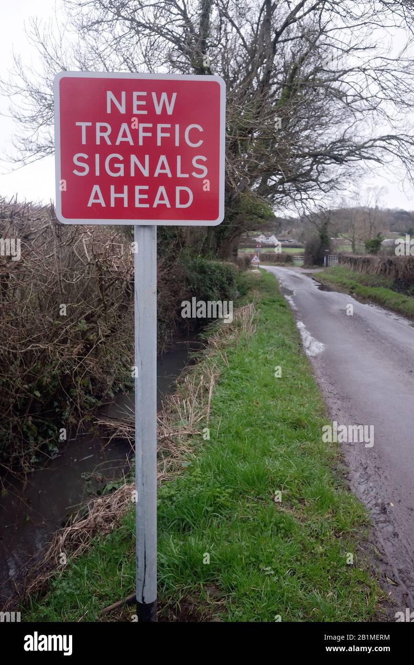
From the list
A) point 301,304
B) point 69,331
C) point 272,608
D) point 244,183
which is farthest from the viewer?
point 301,304

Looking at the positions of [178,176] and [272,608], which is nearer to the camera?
[178,176]

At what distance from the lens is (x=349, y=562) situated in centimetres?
320

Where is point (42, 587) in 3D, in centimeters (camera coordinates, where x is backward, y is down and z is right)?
(-368, 196, -126)

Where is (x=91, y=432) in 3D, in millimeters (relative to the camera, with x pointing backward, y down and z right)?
(-7082, 1475, -1709)

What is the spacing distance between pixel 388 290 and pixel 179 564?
59.2ft

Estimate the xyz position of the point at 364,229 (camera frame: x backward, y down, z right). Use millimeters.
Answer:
(-39312, -8463, 12901)

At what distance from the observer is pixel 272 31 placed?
14555mm

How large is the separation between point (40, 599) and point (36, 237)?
12.5ft

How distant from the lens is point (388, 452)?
5105mm

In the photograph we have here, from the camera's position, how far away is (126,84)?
205cm

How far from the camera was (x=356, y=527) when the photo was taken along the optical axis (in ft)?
12.0

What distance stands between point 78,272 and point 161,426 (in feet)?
8.13

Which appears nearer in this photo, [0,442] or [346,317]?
[0,442]

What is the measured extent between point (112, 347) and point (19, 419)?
1.81 m

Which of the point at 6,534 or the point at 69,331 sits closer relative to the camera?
the point at 6,534

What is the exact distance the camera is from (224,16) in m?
12.4

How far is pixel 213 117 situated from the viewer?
6.84 feet

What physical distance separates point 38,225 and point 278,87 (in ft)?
35.2

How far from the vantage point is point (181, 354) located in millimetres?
11977

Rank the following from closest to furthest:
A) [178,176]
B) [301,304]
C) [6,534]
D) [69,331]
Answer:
[178,176] < [6,534] < [69,331] < [301,304]

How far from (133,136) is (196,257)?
11930 mm

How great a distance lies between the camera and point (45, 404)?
6559 millimetres
